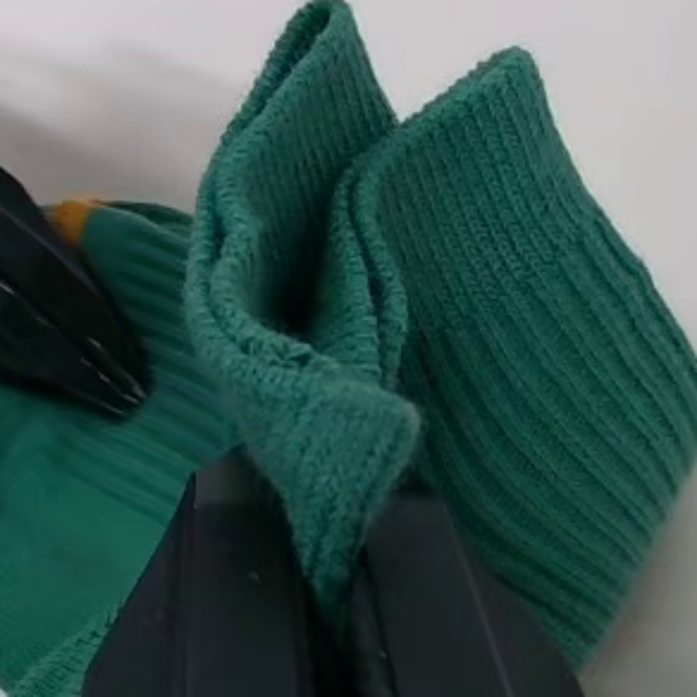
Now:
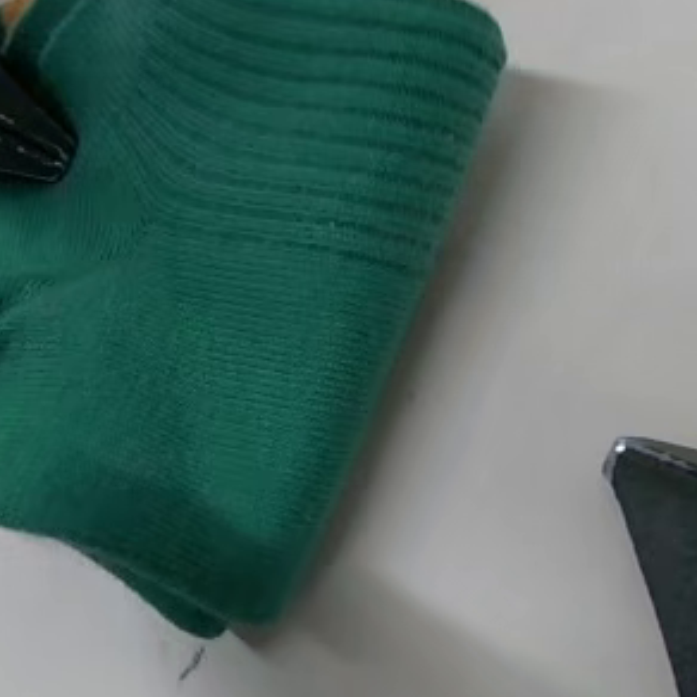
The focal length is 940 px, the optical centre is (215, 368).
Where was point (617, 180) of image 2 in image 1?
hidden
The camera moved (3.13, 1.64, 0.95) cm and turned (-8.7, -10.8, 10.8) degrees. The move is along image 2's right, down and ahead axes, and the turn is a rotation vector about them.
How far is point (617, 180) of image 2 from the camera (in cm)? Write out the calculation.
Match in image 1: hidden, so can't triangulate
Estimated depth ≈ 11.9 cm
